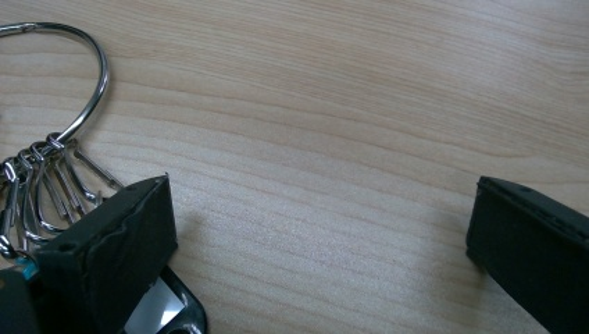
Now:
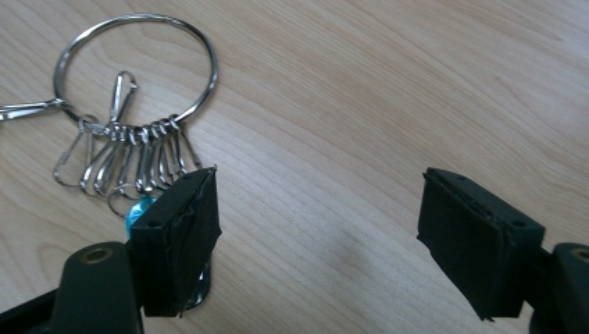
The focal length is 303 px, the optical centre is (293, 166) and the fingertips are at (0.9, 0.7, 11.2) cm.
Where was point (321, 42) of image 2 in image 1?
[237, 2]
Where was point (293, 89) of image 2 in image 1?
[216, 61]
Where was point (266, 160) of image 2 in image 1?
[203, 155]
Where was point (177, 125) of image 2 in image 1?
[63, 145]
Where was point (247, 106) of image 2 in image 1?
[161, 97]
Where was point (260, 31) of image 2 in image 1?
[157, 11]
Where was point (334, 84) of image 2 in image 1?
[265, 41]
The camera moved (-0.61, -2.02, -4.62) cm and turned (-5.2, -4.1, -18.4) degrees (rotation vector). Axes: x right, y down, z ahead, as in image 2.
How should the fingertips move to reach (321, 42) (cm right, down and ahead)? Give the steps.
In image 1: (237, 2)
Lens distortion: small
With the camera's turn undone = (237, 2) rotated by (5.2, 4.1, 18.4) degrees = (318, -41)
Parallax in y = -41 − 42 = -83 px
Pixels from centre = -41 − 166 = -207 px
Depth = (focal length × move down − pixels from centre × move ahead) / parallax = (303 × (-2.02) − (-207) × (-4.62)) / (-83) = (-612.06 − 956.34) / (-83) = -1568.4 / (-83) = 18.9 cm
Right of the camera = (x − centre x) × depth / focal length = (321 − 293) × 18.9 / 303 = 1.7 cm
Down from the camera = (y − centre y) × depth / focal length = (42 − 166) × 18.9 / 303 = -7.7 cm
From the fingertips = (right, down, depth) − fingertips = (1.7, -7.7, 18.9) − (0.9, 0.7, 11.2) = (0.8, -8.4, 7.7) cm
Is that point where the fingertips would close? no
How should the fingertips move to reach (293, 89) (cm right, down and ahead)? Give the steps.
In image 1: (216, 61)
Lens distortion: small
With the camera's turn undone = (216, 61) rotated by (5.2, 4.1, 18.4) degrees = (278, 15)
Parallax in y = 15 − 89 = -74 px
Pixels from centre = 15 − 166 = -151 px
Depth = (focal length × move down − pixels from centre × move ahead) / parallax = (303 × (-2.02) − (-151) × (-4.62)) / (-74) = (-612.06 − 697.62) / (-74) = -1309.68 / (-74) = 17.7 cm
Right of the camera = (x − centre x) × depth / focal length = (293 − 293) × 17.7 / 303 = 0.0 cm
Down from the camera = (y − centre y) × depth / focal length = (89 − 166) × 17.7 / 303 = -4.5 cm
From the fingertips = (right, down, depth) − fingertips = (0.0, -4.5, 17.7) − (0.9, 0.7, 11.2) = (-0.9, -5.2, 6.5) cm
Is that point where the fingertips would close? no
